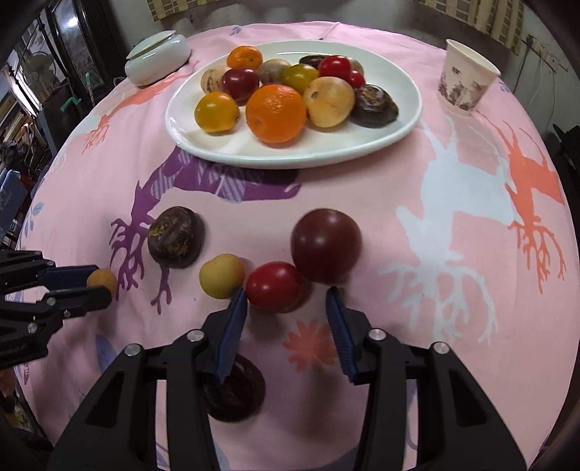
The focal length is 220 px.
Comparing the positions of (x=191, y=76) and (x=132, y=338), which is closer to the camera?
(x=132, y=338)

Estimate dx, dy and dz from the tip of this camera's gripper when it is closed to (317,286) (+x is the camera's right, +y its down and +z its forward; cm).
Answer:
(1.7, -0.7, 0.1)

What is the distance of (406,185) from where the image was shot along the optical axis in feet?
0.491

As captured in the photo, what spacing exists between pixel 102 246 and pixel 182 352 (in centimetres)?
17.3

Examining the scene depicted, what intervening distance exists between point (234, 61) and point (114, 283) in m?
0.262

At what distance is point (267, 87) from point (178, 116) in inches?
4.03

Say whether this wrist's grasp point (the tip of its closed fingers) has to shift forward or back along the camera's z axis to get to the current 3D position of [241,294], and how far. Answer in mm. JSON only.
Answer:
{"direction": "back", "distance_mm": 19}

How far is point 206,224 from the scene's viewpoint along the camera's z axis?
0.154m

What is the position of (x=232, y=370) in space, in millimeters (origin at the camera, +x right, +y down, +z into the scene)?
(-28, 69, 98)

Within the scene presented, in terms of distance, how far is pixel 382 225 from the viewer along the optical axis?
0.140 metres

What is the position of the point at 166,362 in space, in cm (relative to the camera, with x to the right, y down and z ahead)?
(-4.3, 4.5, 6.2)

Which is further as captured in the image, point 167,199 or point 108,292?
point 167,199

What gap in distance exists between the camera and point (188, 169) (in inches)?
6.90

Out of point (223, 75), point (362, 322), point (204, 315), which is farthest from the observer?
point (223, 75)

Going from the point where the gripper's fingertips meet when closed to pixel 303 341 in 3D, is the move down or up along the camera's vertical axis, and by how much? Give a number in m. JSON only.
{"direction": "down", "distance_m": 0.024}

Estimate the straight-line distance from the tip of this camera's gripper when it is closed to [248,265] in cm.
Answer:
3.3

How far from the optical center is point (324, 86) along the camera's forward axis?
5.60 inches

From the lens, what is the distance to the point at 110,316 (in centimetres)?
13.4

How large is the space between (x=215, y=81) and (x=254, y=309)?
9.02 inches

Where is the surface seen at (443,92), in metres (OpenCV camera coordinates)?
(0.189, -0.175, 0.178)

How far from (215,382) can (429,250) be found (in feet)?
0.472

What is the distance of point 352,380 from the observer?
0.062m

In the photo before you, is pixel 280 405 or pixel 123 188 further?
pixel 123 188

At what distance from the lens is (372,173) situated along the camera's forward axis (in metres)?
0.157

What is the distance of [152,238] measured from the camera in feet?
0.435

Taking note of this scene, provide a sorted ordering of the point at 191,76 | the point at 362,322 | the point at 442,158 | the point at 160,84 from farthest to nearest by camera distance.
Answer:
1. the point at 160,84
2. the point at 191,76
3. the point at 442,158
4. the point at 362,322

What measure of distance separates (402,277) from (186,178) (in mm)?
182
